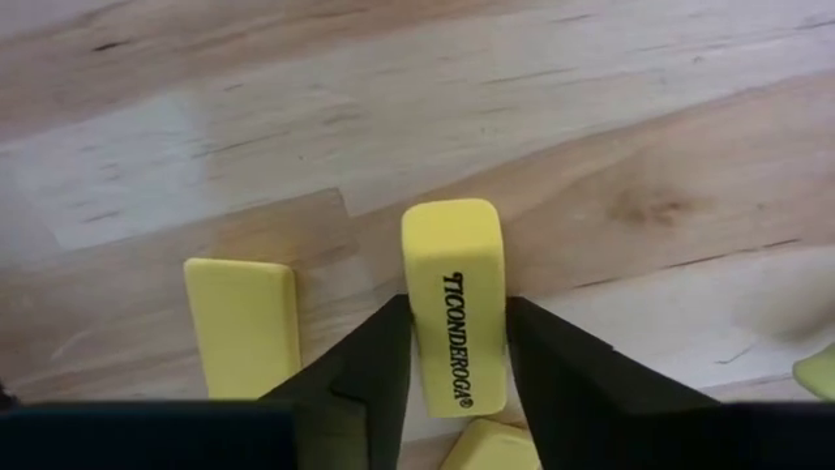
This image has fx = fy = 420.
What width must the gripper clear to close on the yellow eraser block at (x=449, y=313) in m? A rough figure will do. -> 0.02
